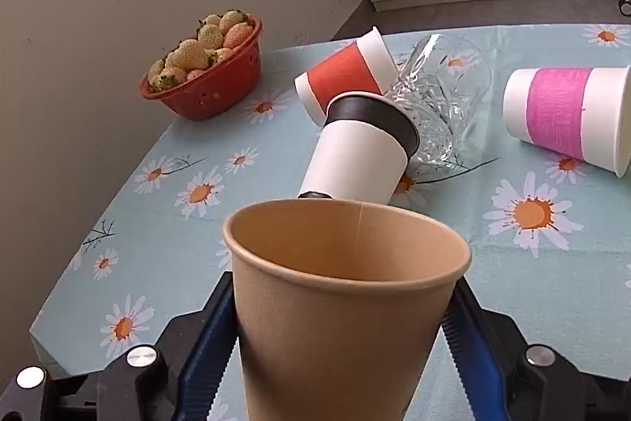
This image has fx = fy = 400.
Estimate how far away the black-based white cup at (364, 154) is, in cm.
27.8
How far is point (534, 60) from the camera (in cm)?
35.7
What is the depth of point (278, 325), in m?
0.086
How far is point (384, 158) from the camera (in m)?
0.263
